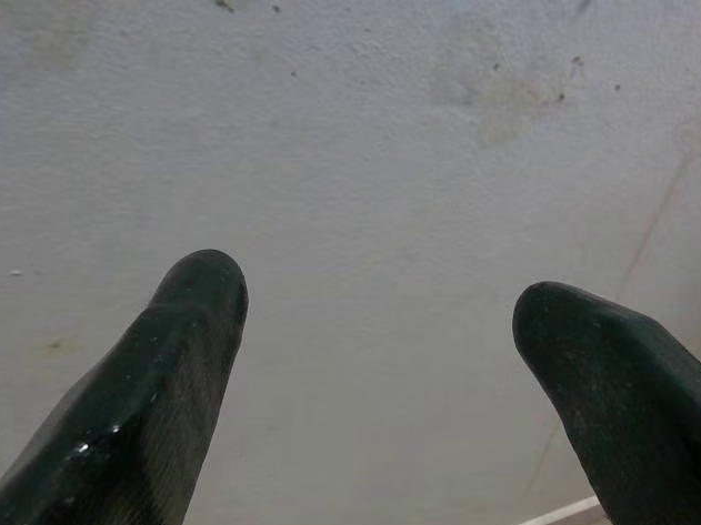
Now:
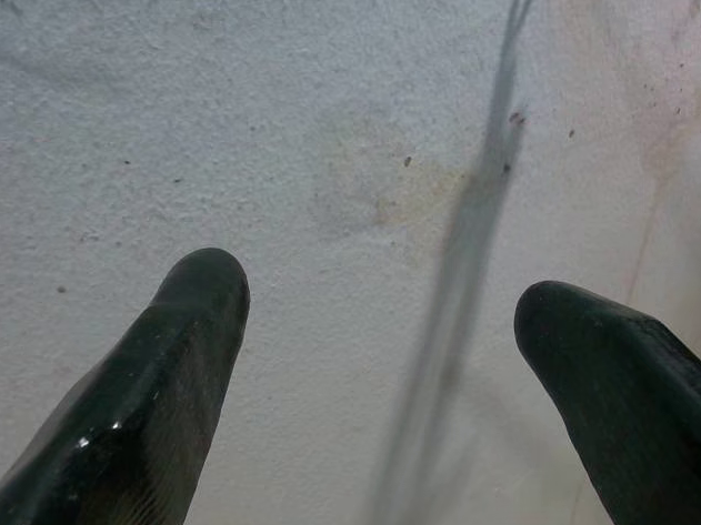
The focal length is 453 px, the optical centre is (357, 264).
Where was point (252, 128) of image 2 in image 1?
[415, 11]
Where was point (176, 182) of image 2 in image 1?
[366, 31]
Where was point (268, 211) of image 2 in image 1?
[406, 68]
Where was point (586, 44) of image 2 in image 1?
[643, 22]
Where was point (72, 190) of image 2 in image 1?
[317, 16]
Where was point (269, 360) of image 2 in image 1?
[374, 172]
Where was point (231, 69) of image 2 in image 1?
out of view
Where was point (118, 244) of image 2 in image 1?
[325, 56]
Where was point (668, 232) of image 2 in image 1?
[685, 207]
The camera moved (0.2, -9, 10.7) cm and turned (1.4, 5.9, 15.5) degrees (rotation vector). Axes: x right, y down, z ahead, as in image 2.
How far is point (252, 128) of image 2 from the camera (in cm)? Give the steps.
Match in image 1: (415, 11)
Lens distortion: small
Without the rotation = (415, 11) rotated by (-1.4, -5.9, -15.5) degrees = (301, 25)
Parallax in y = 25 − 128 = -103 px
Pixels from centre = 25 − 264 = -239 px
Depth = (focal length × move down − pixels from centre × move ahead) / parallax = (453 × (-9) − (-239) × 10.7) / (-103) = (-4077 − (-2557.3)) / (-103) = -1519.7 / (-103) = 14.8 cm
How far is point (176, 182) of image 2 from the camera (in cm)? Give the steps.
Match in image 1: (366, 31)
Lens distortion: small
Without the rotation = (366, 31) rotated by (-1.4, -5.9, -15.5) degrees = (259, 55)
Parallax in y = 55 − 182 = -127 px
Pixels from centre = 55 − 264 = -209 px
Depth = (focal length × move down − pixels from centre × move ahead) / parallax = (453 × (-9) − (-209) × 10.7) / (-127) = (-4077 − (-2236.3)) / (-127) = -1840.7 / (-127) = 14.5 cm
